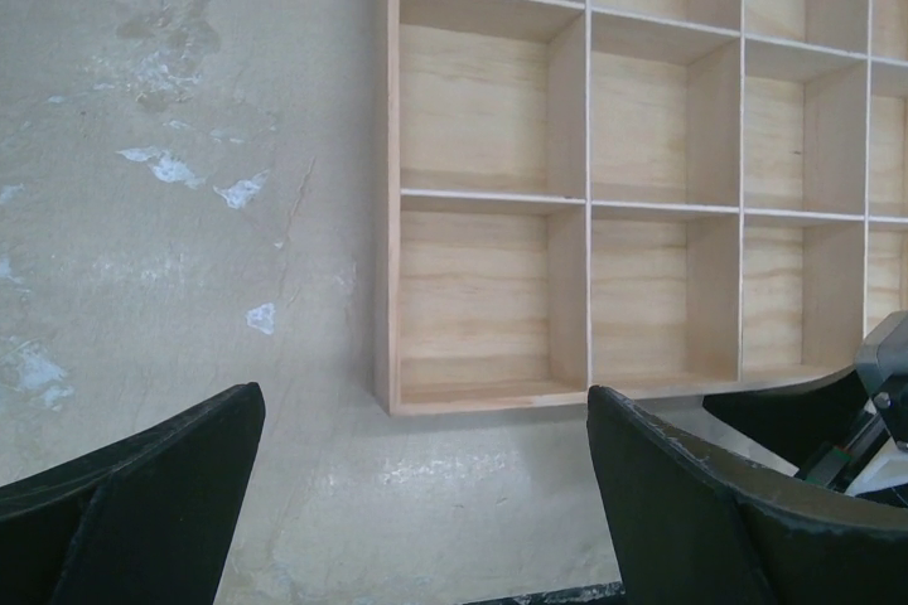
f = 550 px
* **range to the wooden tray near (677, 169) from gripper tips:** 12 inches.
